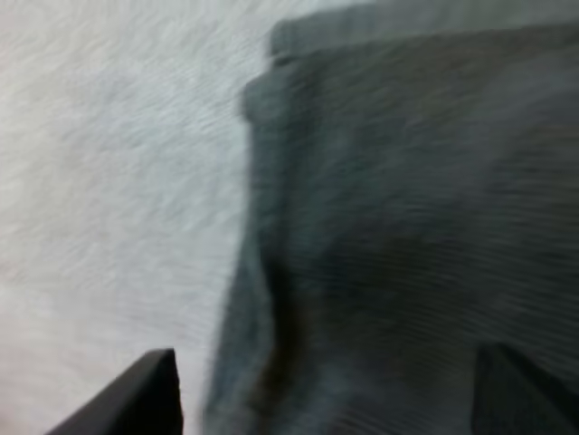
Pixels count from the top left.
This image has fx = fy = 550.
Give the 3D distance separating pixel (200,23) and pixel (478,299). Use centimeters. Roughly 15.3 centimetres.
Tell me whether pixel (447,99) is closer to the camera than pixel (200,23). Yep.
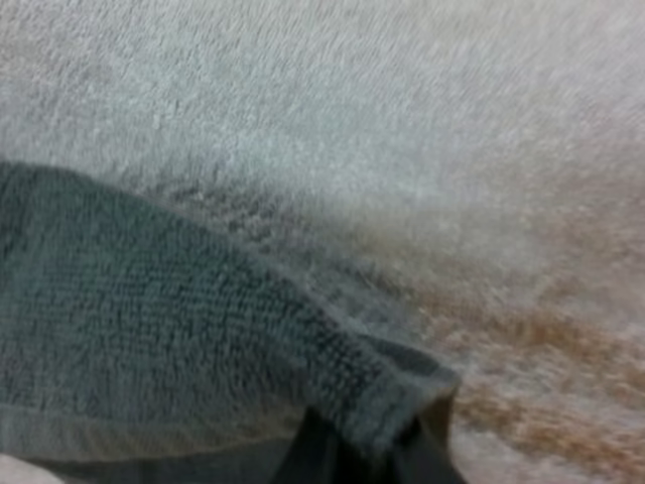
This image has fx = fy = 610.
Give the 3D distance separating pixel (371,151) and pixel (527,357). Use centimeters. Roughly 12.4 centimetres.
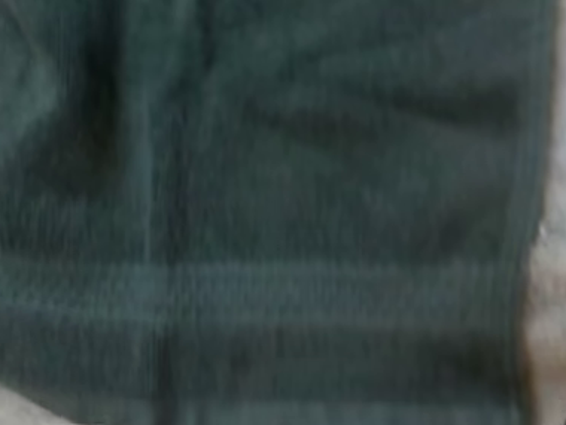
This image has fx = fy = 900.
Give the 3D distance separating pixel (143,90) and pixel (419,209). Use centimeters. Roughly 13.7 centimetres.
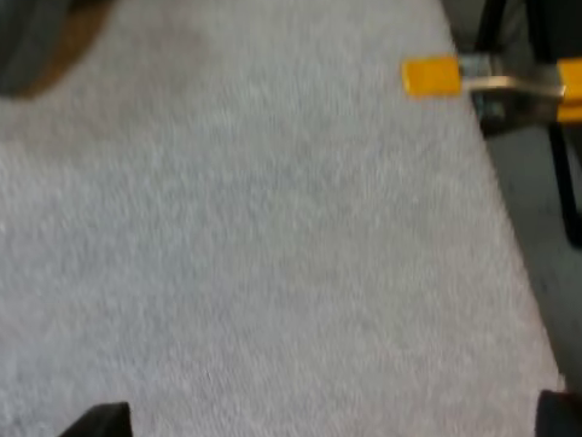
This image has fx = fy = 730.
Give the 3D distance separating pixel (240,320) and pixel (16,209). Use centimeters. Roughly 14.4 centimetres.
